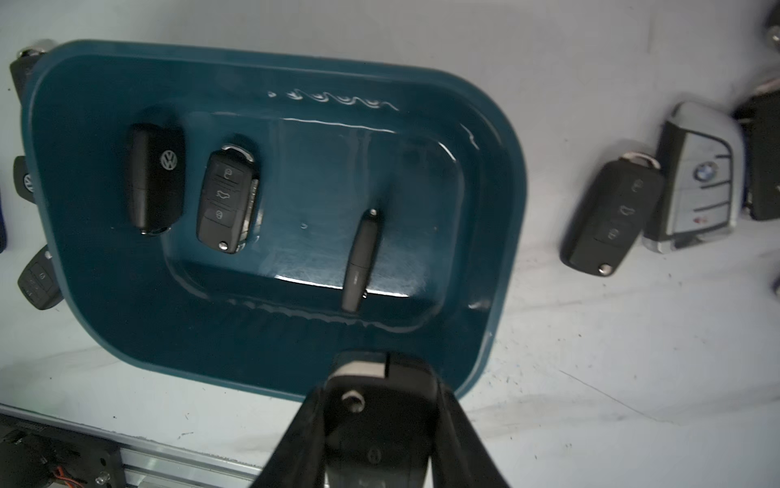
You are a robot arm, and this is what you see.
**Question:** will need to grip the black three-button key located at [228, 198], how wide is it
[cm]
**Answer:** 3.4 centimetres

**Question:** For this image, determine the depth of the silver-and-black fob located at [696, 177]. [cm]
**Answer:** 15.1 centimetres

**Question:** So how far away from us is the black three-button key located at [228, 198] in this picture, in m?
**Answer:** 0.174 metres

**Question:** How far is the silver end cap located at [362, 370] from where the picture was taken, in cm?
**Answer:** 7.4 centimetres

